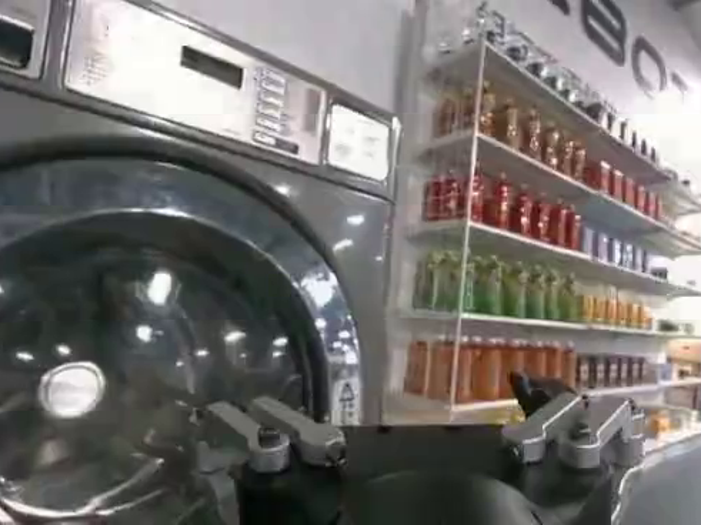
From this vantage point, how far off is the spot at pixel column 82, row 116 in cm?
About 48.7 cm
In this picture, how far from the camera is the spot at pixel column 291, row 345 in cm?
About 65.0 cm
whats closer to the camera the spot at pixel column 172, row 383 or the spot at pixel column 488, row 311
The spot at pixel column 172, row 383
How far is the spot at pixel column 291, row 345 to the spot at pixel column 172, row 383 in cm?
About 15.4 cm
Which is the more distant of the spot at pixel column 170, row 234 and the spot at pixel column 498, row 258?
The spot at pixel column 498, row 258
